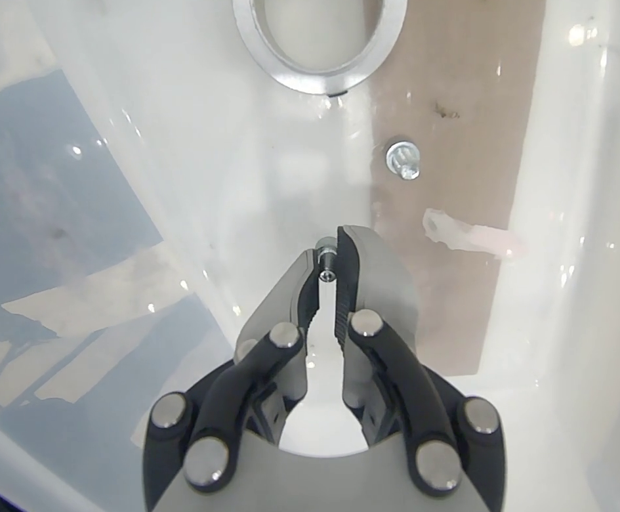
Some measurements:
**From the spot at pixel (201,30), how far is the brown cardboard strip seen at (464,113)? No need to be exact.**
Measured in 3D, the distance from the spot at pixel (201,30) to the brown cardboard strip seen at (464,113) is 4 inches.

**what depth is the spot at pixel (13,18) at
No need to be exact.**
The estimated depth of the spot at pixel (13,18) from the camera is 4 inches.

**how far between the spot seen at (611,244) and the spot seen at (403,159)
No need to be exact.**
The vector from the spot seen at (611,244) to the spot seen at (403,159) has a length of 4 inches.

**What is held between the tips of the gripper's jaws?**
A small metal cylindrical part

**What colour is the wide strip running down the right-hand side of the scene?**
Brown

**How much further away from here is the spot seen at (611,244) than the brown cardboard strip seen at (464,113)? No need to be exact.**
The spot seen at (611,244) is farther from the camera than the brown cardboard strip seen at (464,113) by 1 inch.

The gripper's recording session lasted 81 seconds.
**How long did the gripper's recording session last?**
81 seconds

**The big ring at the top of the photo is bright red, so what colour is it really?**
Silver

